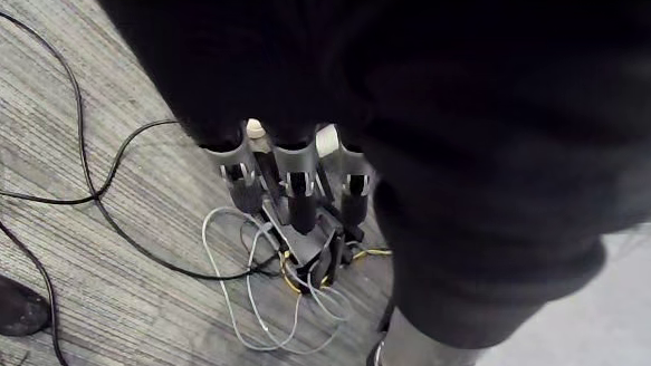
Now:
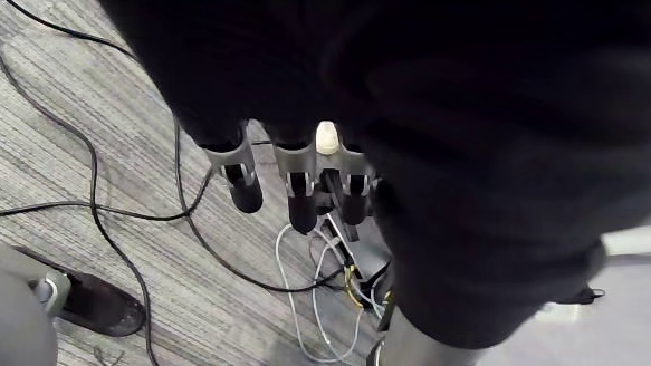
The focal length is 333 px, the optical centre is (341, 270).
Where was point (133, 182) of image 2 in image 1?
[29, 163]
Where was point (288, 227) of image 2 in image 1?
[215, 212]
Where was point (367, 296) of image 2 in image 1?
[304, 281]
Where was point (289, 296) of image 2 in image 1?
[221, 284]
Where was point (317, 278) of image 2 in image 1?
[251, 265]
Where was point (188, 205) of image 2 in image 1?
[96, 188]
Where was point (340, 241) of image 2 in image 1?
[272, 226]
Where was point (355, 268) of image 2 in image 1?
[290, 253]
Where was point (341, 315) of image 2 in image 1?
[278, 301]
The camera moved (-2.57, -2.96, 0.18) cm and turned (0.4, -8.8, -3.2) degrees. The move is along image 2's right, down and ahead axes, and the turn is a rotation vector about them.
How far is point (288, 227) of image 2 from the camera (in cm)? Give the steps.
Match in image 1: (215, 212)
Lens distortion: small
Without the rotation = (215, 212) rotated by (-0.4, 8.8, 3.2) degrees = (274, 212)
Parallax in y = 212 - 227 = -15 px
Pixels from centre = 212 - 270 = -58 px
Depth = (focal length · move down - pixels from centre · move ahead) / parallax = (333 · (-2.96) - (-58) · 0.18) / (-15) = (-985.68 - (-10.44)) / (-15) = -975.24 / (-15) = 65.0 cm
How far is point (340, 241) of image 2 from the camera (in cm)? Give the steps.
Match in image 1: (272, 226)
Lens distortion: small
Without the rotation = (272, 226) rotated by (-0.4, 8.8, 3.2) degrees = (327, 227)
Parallax in y = 227 - 241 = -14 px
Pixels from centre = 227 - 270 = -43 px
Depth = (focal length · move down - pixels from centre · move ahead) / parallax = (333 · (-2.96) - (-43) · 0.18) / (-14) = (-985.68 - (-7.74)) / (-14) = -977.94 / (-14) = 69.9 cm
